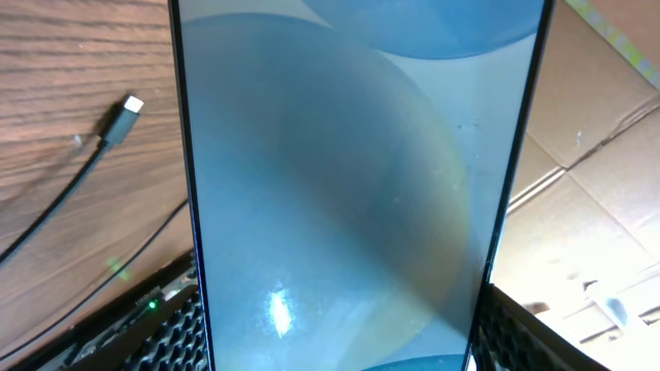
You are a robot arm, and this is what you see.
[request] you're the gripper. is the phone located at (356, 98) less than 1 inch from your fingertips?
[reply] No
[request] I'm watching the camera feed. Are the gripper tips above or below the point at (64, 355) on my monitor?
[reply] Above
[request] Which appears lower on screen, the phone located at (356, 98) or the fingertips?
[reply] The fingertips
